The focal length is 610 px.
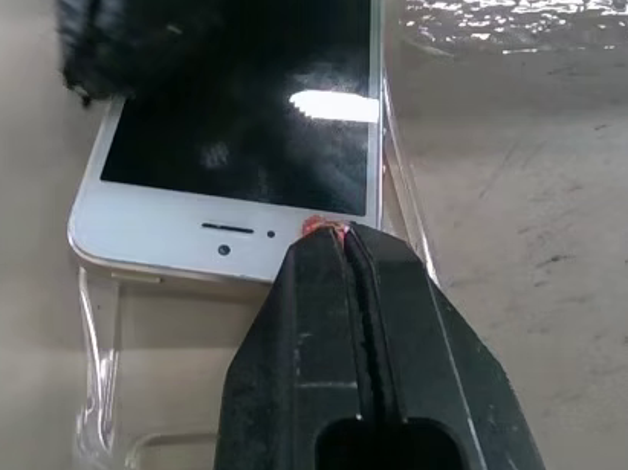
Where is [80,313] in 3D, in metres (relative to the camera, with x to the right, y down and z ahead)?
(-0.042, 0.014, 0.108)

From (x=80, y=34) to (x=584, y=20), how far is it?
0.136 metres

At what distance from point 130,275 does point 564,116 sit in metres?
0.105

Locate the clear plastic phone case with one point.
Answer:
[107, 435]

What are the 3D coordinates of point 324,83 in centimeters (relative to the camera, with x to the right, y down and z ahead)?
(0.2, -3.3, 13.1)

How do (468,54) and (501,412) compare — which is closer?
(501,412)

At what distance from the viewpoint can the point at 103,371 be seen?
10.1 cm

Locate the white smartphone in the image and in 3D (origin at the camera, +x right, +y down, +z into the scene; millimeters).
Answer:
[245,138], at (-14, -20, 121)

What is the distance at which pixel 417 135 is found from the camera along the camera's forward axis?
0.141 m

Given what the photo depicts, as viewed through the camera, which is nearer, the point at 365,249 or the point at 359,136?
the point at 365,249

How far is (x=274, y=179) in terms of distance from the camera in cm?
11.7

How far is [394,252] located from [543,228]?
4.8 cm

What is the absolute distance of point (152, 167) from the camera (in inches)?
4.62

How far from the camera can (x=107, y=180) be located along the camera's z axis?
0.115m

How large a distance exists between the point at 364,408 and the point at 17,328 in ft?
0.239

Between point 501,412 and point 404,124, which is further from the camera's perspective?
point 404,124

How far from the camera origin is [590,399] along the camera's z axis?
0.102 metres

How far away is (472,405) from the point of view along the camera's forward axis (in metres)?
0.062

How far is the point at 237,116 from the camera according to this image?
0.124 meters
